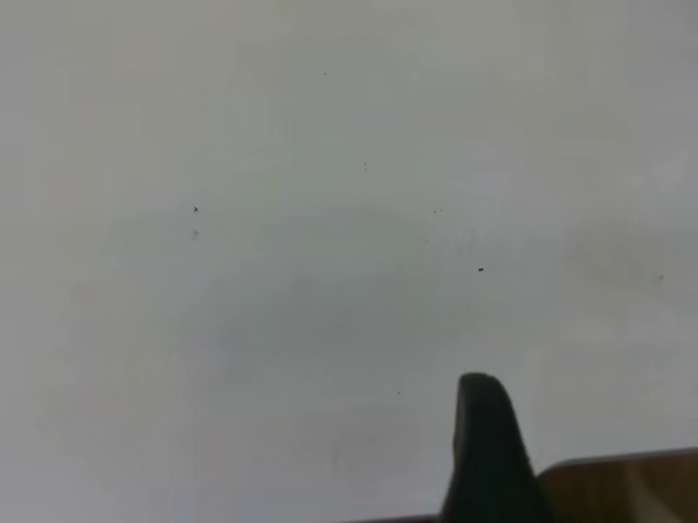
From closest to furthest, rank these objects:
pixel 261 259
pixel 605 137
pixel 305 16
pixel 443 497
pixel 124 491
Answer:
pixel 443 497, pixel 124 491, pixel 261 259, pixel 605 137, pixel 305 16

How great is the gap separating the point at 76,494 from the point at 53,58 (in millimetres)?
356

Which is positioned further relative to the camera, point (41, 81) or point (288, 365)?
point (41, 81)

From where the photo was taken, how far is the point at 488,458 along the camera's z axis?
96 mm

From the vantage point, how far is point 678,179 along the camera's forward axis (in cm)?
49.7

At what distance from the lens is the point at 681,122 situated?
1.708 feet

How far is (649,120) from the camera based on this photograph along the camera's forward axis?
0.522m

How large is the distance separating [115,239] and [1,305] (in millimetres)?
86

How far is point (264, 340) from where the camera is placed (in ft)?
1.464

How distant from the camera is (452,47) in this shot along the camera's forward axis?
560mm

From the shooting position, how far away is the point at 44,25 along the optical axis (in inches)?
22.61

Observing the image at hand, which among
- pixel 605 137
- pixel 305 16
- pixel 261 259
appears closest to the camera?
pixel 261 259

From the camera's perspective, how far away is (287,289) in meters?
0.463

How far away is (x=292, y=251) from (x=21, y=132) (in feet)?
0.786

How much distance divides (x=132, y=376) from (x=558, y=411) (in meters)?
0.274

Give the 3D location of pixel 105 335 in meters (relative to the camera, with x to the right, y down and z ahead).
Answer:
(-0.168, 0.044, 0.449)

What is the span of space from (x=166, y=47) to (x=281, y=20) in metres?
0.100

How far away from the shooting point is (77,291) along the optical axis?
463 mm

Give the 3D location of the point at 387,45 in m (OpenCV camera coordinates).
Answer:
(0.026, -0.188, 0.562)

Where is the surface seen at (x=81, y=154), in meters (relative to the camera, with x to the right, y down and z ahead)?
(-0.210, -0.089, 0.515)

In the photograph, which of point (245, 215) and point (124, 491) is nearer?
point (124, 491)

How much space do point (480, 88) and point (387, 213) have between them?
0.456 ft

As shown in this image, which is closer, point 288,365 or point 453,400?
point 453,400
